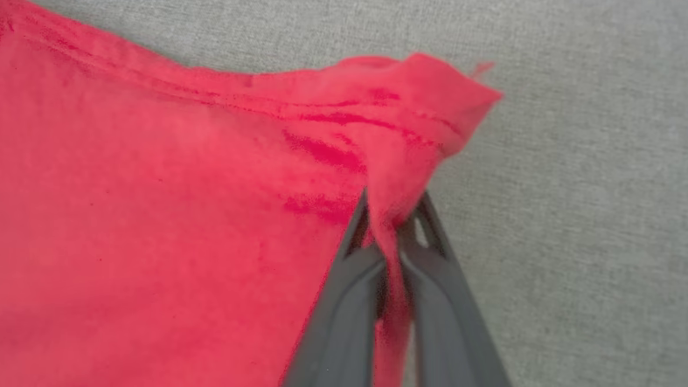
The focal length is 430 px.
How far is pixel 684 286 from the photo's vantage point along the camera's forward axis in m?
0.153

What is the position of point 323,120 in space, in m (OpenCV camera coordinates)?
(-0.009, -0.030, 0.178)

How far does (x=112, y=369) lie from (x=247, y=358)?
0.054 metres

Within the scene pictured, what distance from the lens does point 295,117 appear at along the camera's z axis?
0.183 metres

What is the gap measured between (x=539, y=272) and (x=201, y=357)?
136 millimetres

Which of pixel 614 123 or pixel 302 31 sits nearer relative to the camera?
pixel 614 123

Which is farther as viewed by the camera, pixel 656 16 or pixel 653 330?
pixel 656 16

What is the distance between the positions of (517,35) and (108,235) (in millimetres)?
197

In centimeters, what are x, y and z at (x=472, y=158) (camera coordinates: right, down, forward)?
(5.3, -1.4, 17.1)

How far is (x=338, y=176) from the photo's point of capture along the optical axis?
6.97 inches

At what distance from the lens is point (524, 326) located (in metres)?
0.160

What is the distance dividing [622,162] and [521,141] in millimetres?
42

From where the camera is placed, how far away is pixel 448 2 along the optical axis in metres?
0.191

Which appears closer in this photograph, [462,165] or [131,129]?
[462,165]

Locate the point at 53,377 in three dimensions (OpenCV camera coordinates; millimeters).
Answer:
(-113, 72, 178)

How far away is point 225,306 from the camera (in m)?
0.179

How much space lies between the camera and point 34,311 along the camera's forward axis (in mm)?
184

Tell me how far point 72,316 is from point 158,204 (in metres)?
0.055

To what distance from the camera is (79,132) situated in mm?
200

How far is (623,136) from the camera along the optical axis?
0.537 feet

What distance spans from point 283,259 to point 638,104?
0.532 feet
